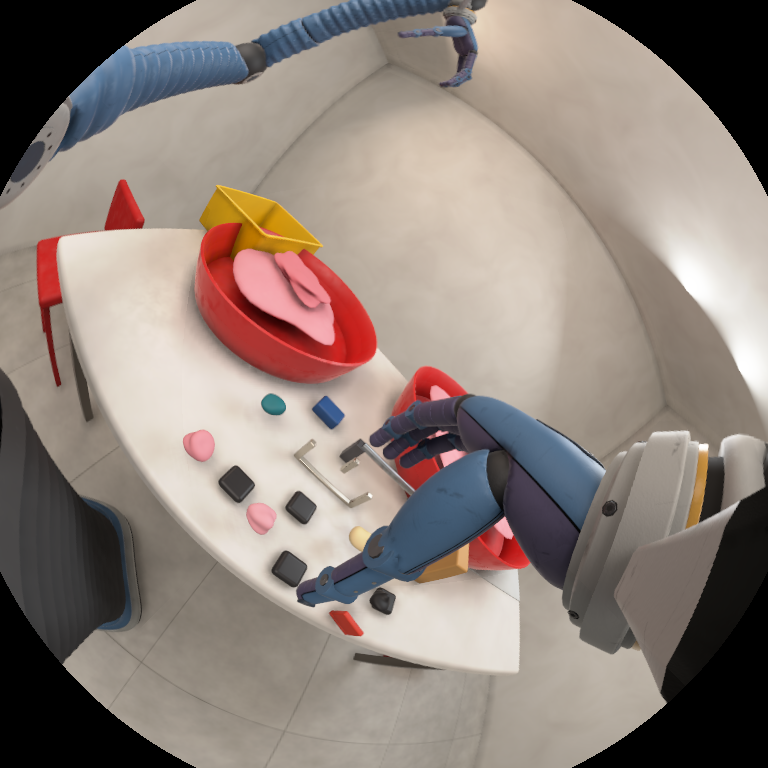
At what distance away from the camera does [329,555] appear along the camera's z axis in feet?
1.15

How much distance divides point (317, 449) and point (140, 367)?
14.27 inches

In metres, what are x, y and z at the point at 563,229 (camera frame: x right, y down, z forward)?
(1.381, -1.188, 1.389)

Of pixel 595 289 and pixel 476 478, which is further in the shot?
pixel 595 289

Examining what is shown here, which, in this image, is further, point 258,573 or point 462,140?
point 462,140

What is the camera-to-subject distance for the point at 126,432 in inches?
8.59

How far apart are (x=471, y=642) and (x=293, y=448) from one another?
25.27 inches

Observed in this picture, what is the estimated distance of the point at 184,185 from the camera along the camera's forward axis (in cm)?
114.2

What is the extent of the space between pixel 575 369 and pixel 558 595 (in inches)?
75.74

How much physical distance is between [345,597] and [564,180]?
2364mm

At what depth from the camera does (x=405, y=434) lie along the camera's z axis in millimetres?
214

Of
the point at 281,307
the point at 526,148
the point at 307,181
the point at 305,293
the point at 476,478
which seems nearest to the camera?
the point at 476,478

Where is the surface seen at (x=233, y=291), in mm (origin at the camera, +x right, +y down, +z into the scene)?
(-379, -233, 543)

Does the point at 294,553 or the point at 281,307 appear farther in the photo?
the point at 281,307

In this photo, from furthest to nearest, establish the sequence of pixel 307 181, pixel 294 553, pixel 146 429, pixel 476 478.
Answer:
pixel 307 181, pixel 294 553, pixel 146 429, pixel 476 478

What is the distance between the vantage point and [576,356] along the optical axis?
67.85 inches

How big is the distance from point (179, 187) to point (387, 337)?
2207mm

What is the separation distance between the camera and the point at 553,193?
1292mm

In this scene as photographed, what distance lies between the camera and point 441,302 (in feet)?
6.16

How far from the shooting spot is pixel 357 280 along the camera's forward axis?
1.97 m

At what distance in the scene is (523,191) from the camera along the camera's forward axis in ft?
4.48

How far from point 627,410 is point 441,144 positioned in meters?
2.90

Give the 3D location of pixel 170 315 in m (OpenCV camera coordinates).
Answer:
(-0.417, -0.134, 0.369)
